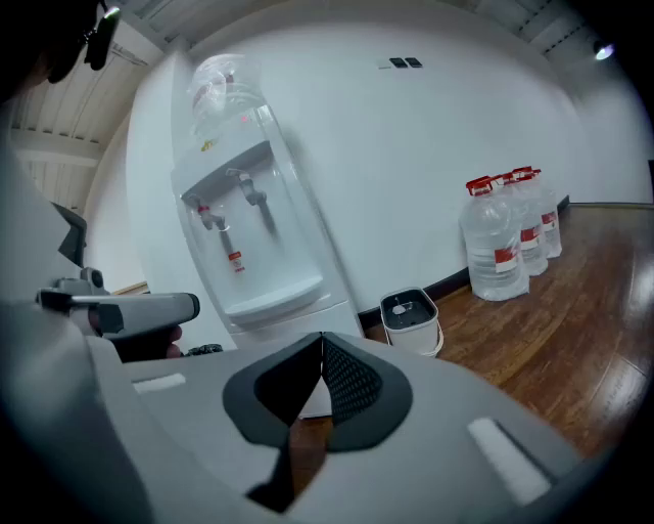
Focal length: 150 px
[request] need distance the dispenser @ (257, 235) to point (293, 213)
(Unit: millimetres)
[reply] approx 92mm
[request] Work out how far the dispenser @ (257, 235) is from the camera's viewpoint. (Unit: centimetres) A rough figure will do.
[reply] Approximately 30cm.
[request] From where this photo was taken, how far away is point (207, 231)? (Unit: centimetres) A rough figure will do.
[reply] Around 30cm.
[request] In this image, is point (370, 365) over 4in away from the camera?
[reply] no
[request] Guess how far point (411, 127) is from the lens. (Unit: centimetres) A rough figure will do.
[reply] It's 56cm away.
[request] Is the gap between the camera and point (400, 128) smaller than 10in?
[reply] no
